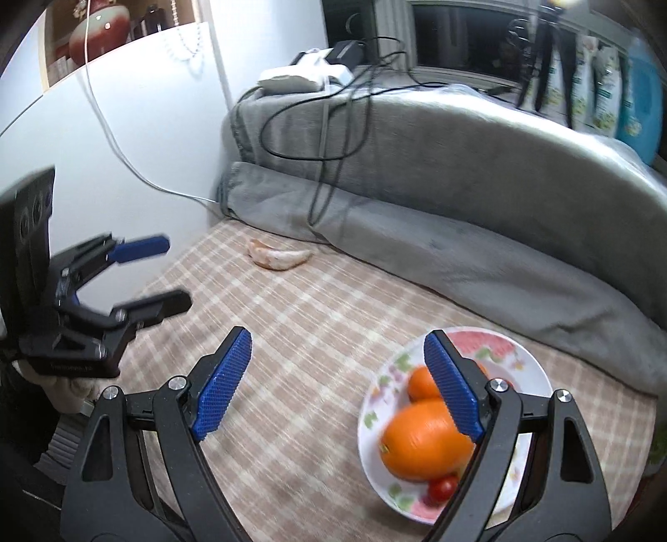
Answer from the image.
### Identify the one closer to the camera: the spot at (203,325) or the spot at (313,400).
the spot at (313,400)

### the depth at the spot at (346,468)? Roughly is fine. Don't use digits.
seven inches

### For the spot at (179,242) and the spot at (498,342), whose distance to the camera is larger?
the spot at (179,242)

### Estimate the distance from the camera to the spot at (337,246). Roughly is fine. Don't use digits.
fourteen inches

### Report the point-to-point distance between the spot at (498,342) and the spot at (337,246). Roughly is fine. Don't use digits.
nine inches

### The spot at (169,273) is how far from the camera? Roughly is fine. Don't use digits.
fifteen inches

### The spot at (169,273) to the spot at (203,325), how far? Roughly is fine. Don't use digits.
six inches

